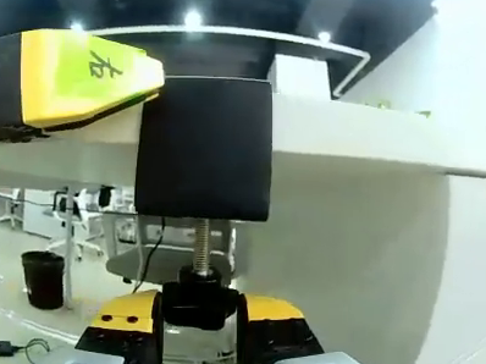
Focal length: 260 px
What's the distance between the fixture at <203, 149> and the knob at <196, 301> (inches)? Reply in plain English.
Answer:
A string stretched from the fixture at <203, 149> to the knob at <196, 301> would measure 2.5 in.
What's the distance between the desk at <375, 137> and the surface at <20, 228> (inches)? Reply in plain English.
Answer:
A string stretched from the desk at <375, 137> to the surface at <20, 228> would measure 118.3 in.
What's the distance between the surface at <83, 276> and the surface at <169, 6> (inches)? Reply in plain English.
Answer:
A string stretched from the surface at <83, 276> to the surface at <169, 6> would measure 118.6 in.
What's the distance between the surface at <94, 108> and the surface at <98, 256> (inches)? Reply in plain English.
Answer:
A string stretched from the surface at <94, 108> to the surface at <98, 256> would measure 93.1 in.
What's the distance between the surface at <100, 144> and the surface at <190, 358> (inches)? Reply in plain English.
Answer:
A string stretched from the surface at <100, 144> to the surface at <190, 358> would measure 42.2 in.
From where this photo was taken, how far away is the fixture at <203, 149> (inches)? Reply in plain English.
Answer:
The fixture at <203, 149> appears at a camera distance of 3.2 in.
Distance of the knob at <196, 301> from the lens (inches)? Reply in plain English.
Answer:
The camera sees the knob at <196, 301> at a depth of 3.8 in.
